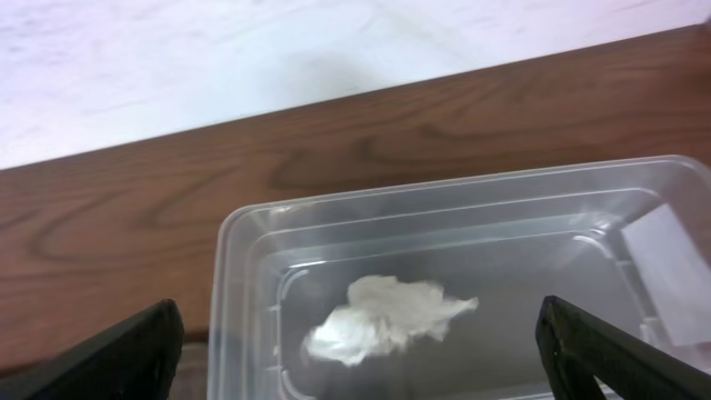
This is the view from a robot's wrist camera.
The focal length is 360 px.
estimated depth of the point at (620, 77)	16.5 in
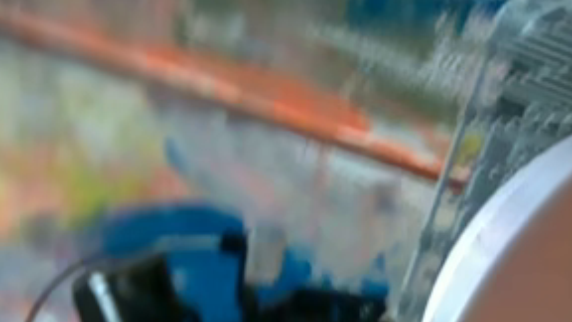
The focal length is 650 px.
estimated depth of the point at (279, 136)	42.2 in
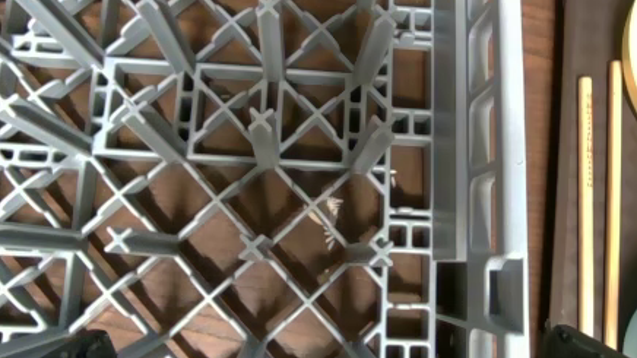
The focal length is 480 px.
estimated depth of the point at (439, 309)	10.7 in
